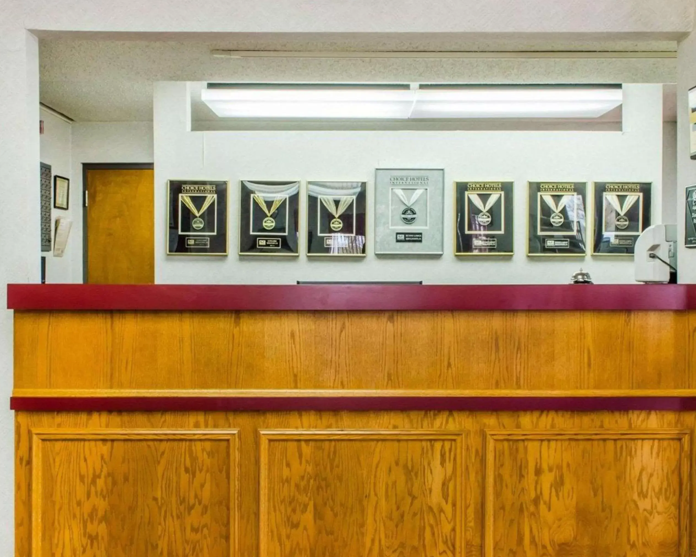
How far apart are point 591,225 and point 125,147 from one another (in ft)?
14.9

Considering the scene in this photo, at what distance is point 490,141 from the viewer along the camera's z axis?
4.23m

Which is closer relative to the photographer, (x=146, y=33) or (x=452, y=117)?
(x=146, y=33)

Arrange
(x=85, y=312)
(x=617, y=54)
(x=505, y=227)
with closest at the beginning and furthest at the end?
(x=85, y=312), (x=617, y=54), (x=505, y=227)

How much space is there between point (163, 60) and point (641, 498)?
330 cm

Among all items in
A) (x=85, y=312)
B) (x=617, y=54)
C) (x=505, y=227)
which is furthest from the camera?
(x=505, y=227)

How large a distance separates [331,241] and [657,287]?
105 inches

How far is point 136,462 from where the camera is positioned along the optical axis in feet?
6.32

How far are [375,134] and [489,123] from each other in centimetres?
131

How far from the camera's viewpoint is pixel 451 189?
4.22m

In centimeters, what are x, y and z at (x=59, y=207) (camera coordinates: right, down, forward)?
(-280, -69, 489)

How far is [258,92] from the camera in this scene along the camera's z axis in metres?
3.68

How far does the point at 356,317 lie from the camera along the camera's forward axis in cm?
193

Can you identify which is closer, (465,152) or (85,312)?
(85,312)

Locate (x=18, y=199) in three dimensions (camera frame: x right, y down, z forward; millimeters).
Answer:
(-1316, -315, 2009)

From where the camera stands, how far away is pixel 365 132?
4240mm

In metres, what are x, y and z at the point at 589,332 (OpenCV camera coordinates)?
(0.94, 0.21, 1.91)

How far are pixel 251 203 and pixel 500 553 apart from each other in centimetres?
314

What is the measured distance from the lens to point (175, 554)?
191cm

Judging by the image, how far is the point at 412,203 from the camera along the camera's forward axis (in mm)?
4200

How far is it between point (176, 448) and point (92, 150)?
4269 mm

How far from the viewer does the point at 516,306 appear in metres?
1.89

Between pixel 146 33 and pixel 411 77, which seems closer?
pixel 146 33
